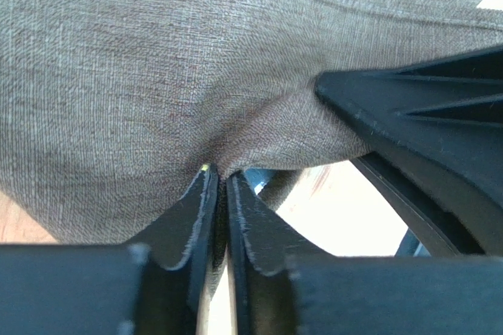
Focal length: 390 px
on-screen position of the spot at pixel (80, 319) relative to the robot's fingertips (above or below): Below.
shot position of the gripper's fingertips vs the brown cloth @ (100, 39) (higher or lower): Lower.
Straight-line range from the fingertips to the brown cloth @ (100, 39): 7 cm.
